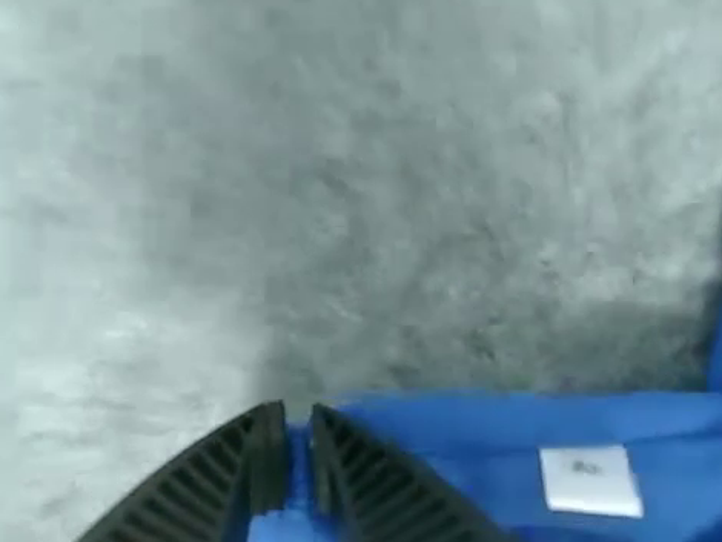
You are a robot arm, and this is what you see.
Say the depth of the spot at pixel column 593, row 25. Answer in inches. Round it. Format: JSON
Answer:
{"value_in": 5}
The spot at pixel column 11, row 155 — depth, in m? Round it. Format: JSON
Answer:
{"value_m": 0.15}
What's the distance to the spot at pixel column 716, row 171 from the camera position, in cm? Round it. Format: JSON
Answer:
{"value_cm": 14}
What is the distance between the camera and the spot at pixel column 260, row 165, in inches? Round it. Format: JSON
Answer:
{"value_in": 6}
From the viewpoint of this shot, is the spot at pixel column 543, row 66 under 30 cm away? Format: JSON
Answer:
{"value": true}
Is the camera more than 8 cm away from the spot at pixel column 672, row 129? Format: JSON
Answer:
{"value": true}
